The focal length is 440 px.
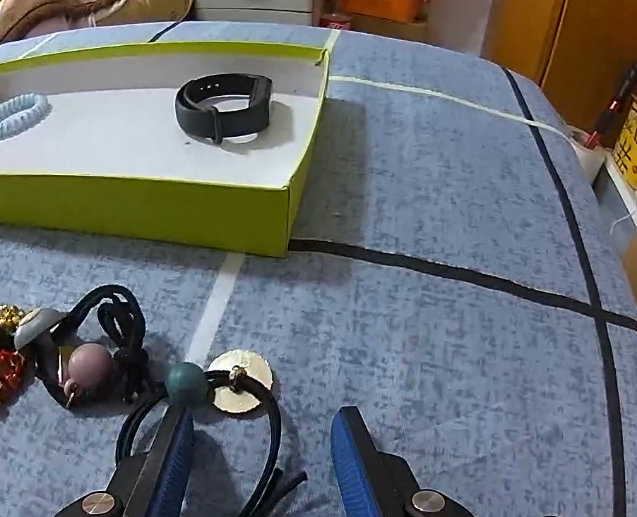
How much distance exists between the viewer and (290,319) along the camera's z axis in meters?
0.147

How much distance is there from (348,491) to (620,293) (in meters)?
0.166

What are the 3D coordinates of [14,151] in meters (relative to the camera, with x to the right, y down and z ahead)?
(-0.178, -0.071, 0.210)

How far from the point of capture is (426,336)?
14.6 centimetres

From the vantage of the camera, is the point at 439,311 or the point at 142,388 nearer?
the point at 142,388

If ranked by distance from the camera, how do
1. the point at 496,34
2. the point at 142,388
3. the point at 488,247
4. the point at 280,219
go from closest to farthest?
the point at 142,388 → the point at 280,219 → the point at 488,247 → the point at 496,34

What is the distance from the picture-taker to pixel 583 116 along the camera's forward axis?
881mm

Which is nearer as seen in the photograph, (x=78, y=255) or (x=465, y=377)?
(x=465, y=377)

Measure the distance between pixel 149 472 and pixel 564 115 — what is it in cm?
112.1

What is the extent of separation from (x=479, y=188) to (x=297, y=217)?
9.7 cm

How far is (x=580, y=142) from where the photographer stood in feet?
2.929

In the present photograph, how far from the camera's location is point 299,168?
0.154m

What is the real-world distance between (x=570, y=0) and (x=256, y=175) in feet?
3.109

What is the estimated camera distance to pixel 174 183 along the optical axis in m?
0.142

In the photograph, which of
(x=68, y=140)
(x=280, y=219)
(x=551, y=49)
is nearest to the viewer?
(x=280, y=219)

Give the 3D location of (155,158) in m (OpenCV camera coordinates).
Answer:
(-0.080, -0.052, 0.205)

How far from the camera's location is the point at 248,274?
0.522 ft

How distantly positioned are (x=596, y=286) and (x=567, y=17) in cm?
90.0

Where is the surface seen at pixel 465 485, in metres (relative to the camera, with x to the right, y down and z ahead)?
(0.046, 0.065, 0.111)

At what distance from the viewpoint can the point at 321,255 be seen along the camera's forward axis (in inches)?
6.59

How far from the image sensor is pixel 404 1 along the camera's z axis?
1.325 metres

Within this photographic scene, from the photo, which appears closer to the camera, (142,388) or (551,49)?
(142,388)

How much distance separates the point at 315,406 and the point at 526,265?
0.372 ft
